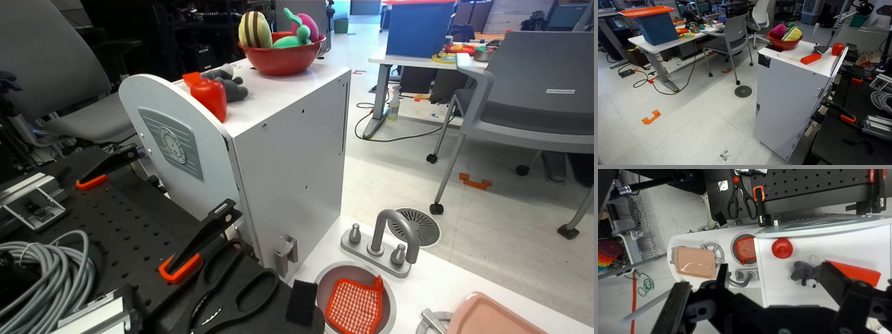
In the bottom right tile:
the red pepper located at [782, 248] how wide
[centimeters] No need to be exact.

approx. 4 cm

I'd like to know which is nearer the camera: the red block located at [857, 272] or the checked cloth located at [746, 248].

the red block

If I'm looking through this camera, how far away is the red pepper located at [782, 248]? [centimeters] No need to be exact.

approx. 31 cm

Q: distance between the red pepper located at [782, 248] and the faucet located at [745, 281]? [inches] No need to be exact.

approx. 16 in

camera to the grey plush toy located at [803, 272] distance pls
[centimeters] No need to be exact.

approx. 33 cm

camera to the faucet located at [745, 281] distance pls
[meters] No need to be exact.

approx. 0.70 m

